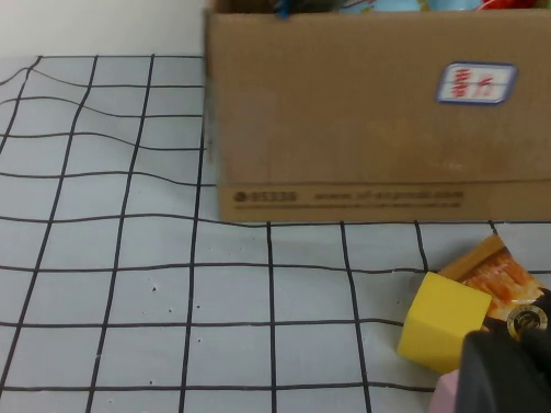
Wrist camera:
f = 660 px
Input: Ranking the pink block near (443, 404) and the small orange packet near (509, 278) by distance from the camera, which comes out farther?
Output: the small orange packet
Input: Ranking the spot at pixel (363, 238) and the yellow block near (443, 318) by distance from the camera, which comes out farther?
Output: the spot at pixel (363, 238)
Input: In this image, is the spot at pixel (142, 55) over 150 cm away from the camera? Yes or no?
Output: no
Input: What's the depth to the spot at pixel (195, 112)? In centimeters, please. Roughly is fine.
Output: 53 cm
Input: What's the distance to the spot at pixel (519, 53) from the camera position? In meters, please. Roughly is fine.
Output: 0.33 m
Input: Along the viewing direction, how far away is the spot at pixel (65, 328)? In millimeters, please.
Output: 384 mm
